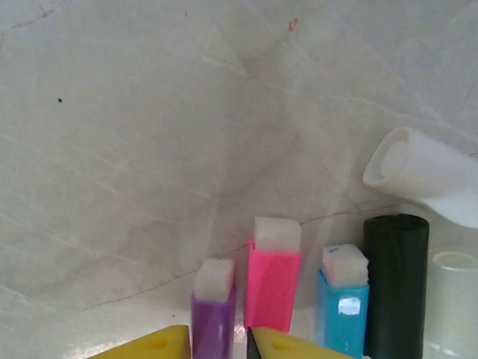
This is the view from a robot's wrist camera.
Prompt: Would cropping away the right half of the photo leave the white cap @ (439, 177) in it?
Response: no

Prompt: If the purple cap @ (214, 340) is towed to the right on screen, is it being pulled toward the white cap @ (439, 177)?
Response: yes

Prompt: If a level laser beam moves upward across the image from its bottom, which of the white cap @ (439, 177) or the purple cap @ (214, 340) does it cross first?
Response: the purple cap

